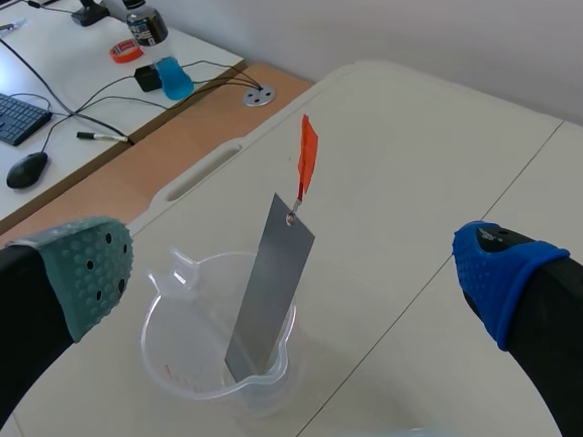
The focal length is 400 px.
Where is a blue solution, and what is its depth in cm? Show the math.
Location: (176, 81)
Edge pixels: (161, 84), (185, 72)
Apparent size = sqrt((185 - 161)^2 + (84 - 72)^2) = 27 px
Physical size ≈ 6.0 cm
Depth = focal length * physical size / apparent size = 400 * 6.0 / 27 = 88.9 cm
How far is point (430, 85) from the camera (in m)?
0.47
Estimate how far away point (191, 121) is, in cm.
87.1
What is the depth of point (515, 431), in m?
0.25
